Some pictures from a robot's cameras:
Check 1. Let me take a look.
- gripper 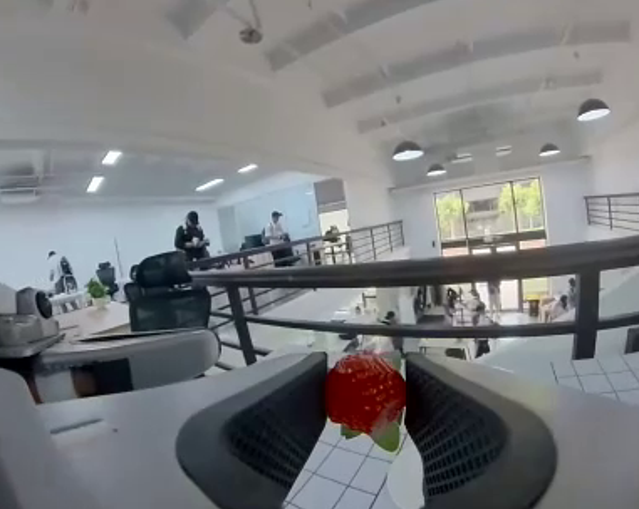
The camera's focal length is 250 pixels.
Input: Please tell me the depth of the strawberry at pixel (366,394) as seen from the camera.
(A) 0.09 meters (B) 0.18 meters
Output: (A)
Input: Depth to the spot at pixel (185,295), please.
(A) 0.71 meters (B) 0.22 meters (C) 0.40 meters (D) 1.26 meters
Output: (D)
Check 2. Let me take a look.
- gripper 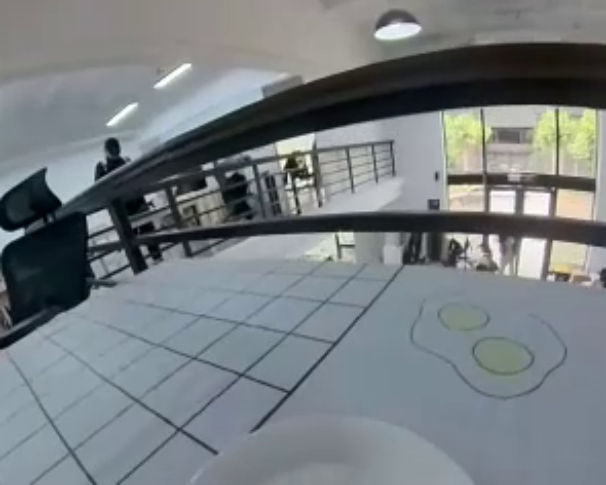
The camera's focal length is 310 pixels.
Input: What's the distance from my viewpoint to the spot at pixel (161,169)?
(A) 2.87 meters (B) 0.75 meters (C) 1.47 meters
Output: (B)
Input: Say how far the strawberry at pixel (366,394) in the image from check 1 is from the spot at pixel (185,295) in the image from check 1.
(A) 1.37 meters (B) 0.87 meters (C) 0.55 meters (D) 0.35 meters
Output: (A)
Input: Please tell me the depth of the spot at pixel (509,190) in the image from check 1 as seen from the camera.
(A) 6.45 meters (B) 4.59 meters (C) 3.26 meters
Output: (B)
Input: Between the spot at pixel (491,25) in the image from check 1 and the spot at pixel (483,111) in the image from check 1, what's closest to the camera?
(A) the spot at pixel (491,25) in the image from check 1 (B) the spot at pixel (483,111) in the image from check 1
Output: (A)
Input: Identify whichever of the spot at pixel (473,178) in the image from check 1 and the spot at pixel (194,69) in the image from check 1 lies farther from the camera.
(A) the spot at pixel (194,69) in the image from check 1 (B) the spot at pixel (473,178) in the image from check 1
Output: (B)
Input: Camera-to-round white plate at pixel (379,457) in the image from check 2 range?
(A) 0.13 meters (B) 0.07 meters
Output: (A)
